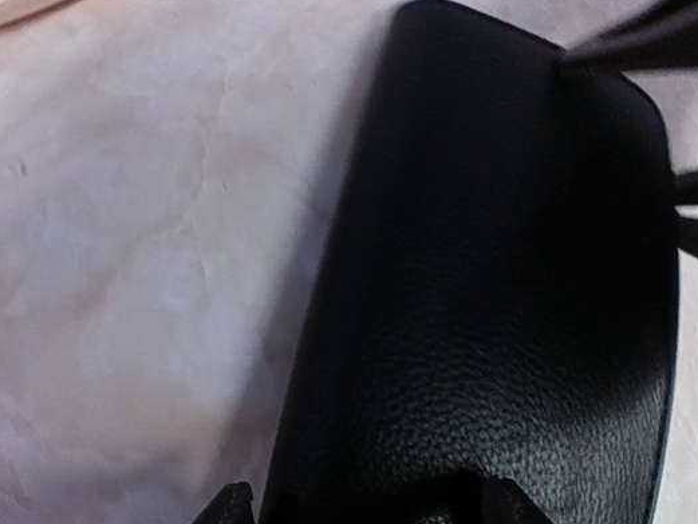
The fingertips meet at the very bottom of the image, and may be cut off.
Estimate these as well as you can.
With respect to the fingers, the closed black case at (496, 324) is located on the right.
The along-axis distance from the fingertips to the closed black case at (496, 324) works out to 3.8 centimetres.
